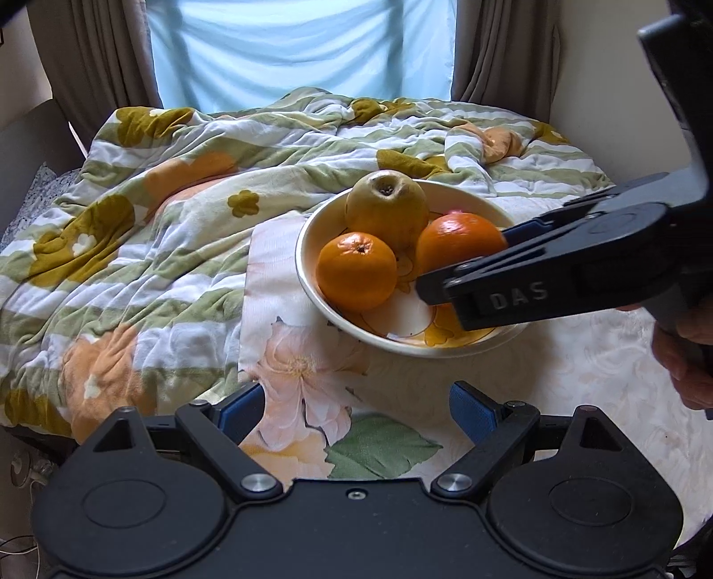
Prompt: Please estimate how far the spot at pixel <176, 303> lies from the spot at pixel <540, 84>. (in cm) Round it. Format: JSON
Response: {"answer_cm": 156}

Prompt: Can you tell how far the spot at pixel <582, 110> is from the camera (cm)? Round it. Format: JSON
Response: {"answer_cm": 90}

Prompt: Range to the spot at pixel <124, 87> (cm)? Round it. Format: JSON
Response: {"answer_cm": 83}

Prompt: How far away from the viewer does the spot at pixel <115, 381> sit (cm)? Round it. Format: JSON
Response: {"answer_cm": 43}

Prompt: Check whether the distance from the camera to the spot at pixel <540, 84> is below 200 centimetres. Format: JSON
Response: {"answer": true}

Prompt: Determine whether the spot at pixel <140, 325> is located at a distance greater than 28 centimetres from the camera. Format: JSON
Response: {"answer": true}

